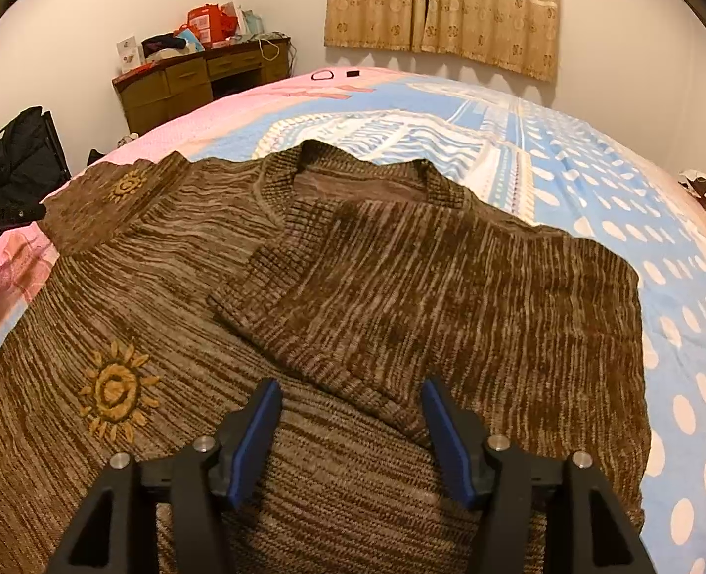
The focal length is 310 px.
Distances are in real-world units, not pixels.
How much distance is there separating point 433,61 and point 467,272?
82.36 inches

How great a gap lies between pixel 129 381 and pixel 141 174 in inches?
11.12

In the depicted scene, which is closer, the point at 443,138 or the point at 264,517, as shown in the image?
the point at 264,517

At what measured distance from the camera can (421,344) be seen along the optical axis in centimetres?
12.5

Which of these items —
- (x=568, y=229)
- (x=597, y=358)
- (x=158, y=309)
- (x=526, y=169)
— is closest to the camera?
(x=597, y=358)

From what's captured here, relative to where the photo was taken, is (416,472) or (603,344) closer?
(416,472)

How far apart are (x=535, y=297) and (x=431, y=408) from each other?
0.092 m

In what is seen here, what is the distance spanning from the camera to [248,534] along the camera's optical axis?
0.072 metres

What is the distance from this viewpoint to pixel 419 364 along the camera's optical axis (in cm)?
11.9

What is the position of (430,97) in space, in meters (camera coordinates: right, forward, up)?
(0.173, 0.569, 0.429)

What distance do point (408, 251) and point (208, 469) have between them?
0.464 ft

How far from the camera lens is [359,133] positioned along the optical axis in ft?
1.118

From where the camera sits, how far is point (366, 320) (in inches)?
5.33

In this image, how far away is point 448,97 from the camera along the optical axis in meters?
0.593

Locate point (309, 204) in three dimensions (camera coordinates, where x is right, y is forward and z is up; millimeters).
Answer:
(-26, 175, 49)

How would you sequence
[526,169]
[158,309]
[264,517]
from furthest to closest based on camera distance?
[526,169] > [158,309] > [264,517]

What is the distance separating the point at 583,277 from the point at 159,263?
26.5 cm

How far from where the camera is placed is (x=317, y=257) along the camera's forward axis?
0.535 ft

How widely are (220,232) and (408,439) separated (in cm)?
17.2

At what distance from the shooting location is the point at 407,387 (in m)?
0.113

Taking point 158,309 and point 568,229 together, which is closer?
point 158,309

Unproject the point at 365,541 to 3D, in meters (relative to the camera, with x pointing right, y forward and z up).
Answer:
(0.004, 0.074, -0.084)

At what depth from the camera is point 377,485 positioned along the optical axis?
0.290 ft
